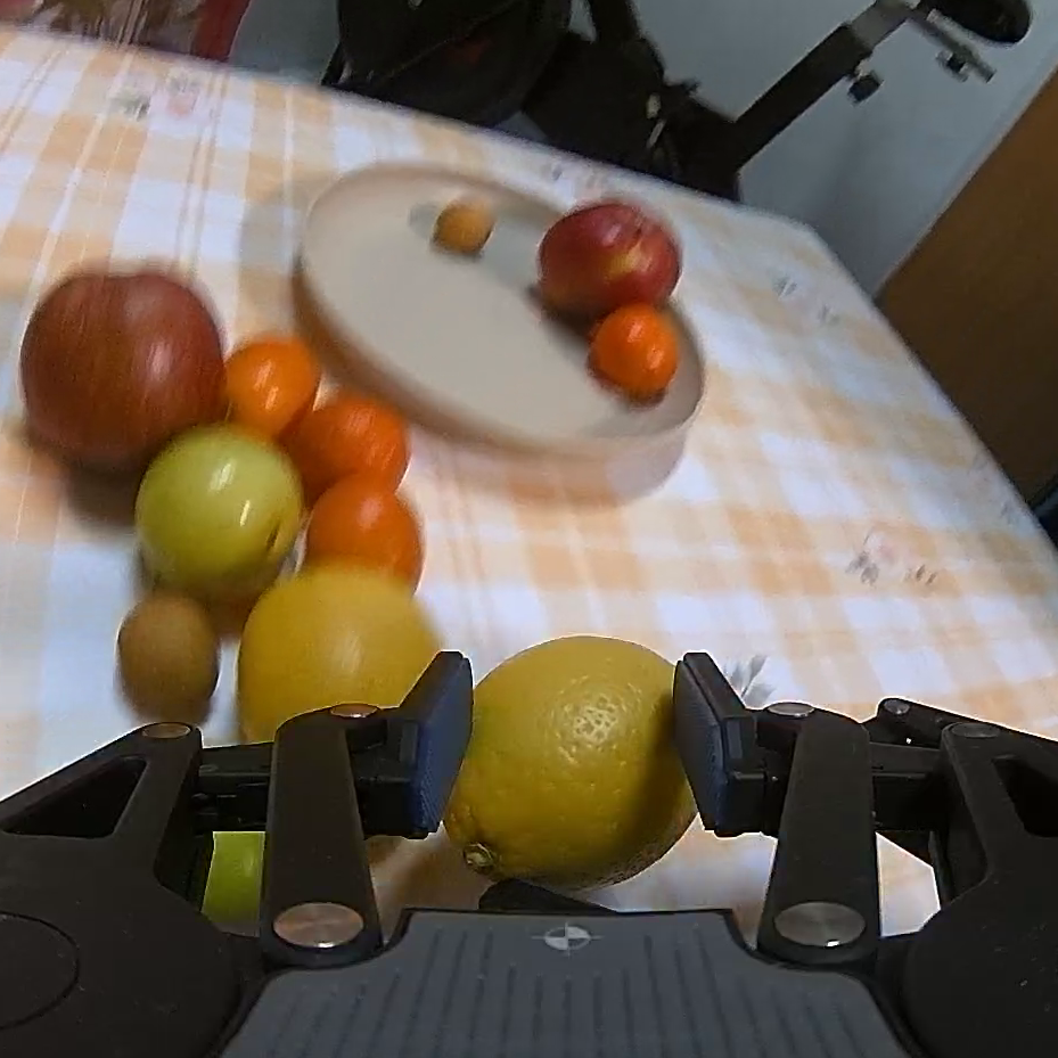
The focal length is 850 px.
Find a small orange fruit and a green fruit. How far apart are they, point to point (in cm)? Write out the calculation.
Small orange fruit: at (633, 352), depth ≈ 37.7 cm
Green fruit: at (216, 500), depth ≈ 20.7 cm
Gap across the image ≈ 13.4 cm
Depth gap = 37.7 − 20.7 = 17.0 cm
Straight-line distance = √(gap across the image² + depth gap²) = √(13.4² + 17.0²) = 21.6 cm
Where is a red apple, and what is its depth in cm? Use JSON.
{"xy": [121, 362], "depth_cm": 20.7}
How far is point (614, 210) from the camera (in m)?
0.390
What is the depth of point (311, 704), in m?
0.176
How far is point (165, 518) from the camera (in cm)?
20.4
